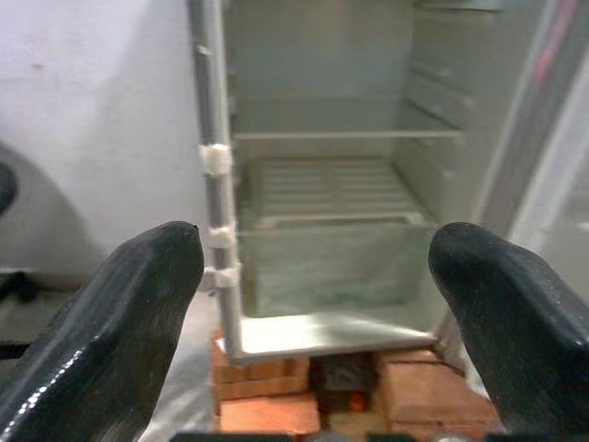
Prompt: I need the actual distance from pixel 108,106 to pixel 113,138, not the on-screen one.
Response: They're about 7.3 cm apart.

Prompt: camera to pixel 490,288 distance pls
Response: It's about 7.7 cm away.

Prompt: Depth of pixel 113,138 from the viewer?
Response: 87.6 cm, roughly.

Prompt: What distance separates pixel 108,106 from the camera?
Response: About 84.3 cm.

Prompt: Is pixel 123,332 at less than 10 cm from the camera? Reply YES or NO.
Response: YES

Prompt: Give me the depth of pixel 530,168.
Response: Estimated at 45.6 cm.

